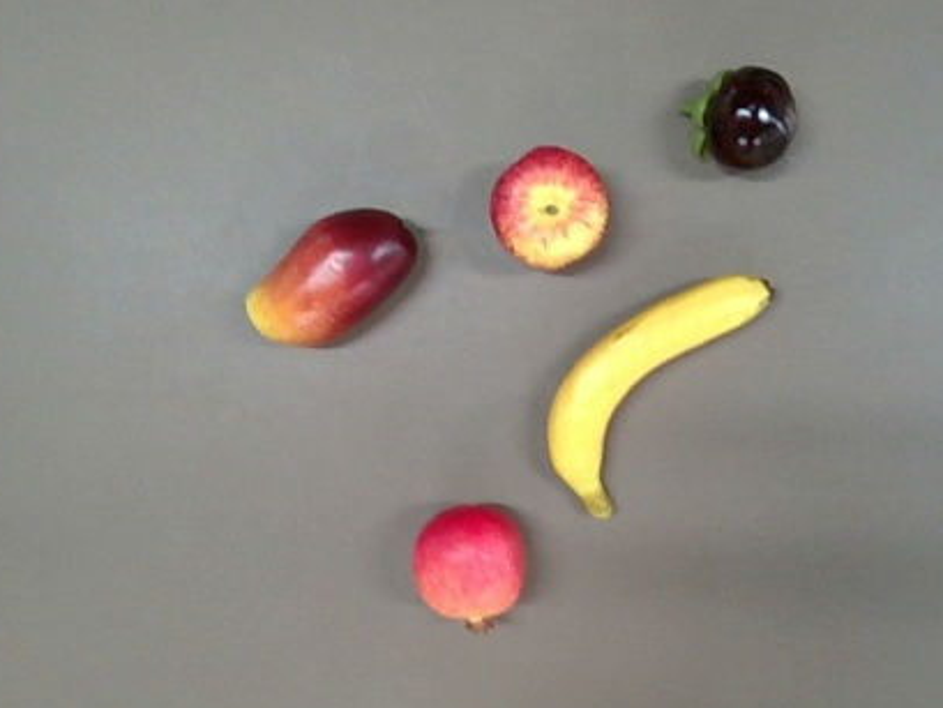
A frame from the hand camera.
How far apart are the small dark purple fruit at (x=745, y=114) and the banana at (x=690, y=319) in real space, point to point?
Around 12.7 cm.

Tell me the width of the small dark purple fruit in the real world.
About 6.0 cm, judging by the image.

